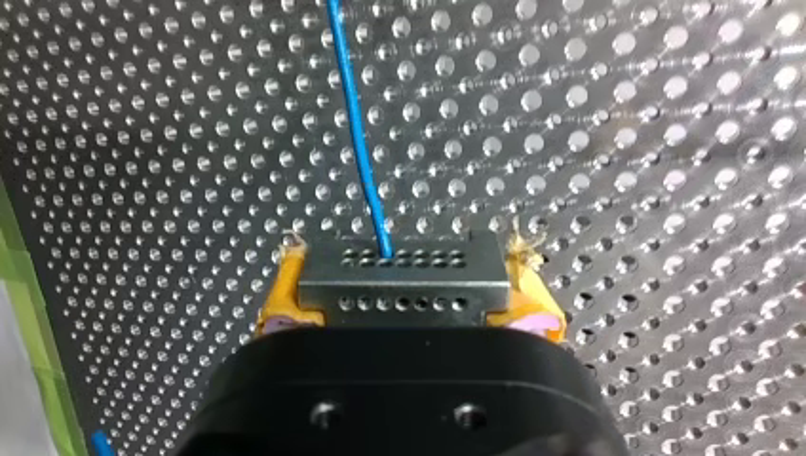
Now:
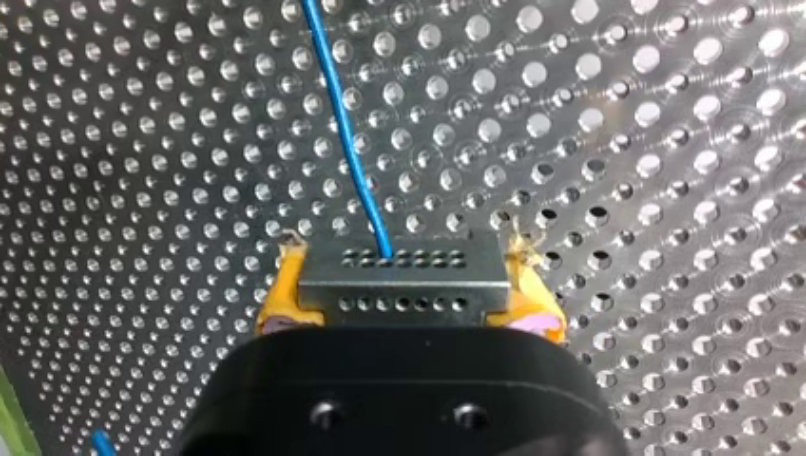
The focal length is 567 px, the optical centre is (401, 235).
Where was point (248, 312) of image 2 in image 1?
hidden
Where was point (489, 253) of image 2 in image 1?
on the gripper
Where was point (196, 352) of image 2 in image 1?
hidden
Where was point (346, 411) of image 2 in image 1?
on the gripper
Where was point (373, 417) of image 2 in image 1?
on the gripper
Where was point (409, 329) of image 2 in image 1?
on the gripper
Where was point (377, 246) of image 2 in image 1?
on the gripper
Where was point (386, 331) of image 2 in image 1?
on the gripper
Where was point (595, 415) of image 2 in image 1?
on the gripper
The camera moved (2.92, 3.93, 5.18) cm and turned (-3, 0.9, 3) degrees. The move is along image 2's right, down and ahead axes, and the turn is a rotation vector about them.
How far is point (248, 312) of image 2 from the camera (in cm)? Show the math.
Match in image 1: hidden, so can't triangulate
Estimated depth ≈ 33.1 cm
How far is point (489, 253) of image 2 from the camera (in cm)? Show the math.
Match in image 1: it moves with the camera, so can't triangulate
Estimated depth ≈ 12.6 cm
